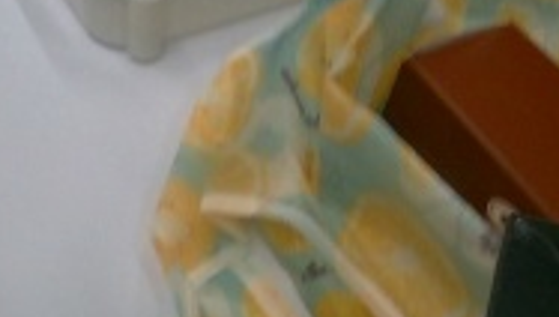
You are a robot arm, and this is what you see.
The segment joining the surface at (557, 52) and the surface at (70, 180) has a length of 0.217 m.
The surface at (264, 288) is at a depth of 0.222 m.
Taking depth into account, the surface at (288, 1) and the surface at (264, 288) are 0.170 m apart.
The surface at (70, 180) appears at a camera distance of 0.251 m.
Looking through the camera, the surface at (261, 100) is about 0.256 m away.
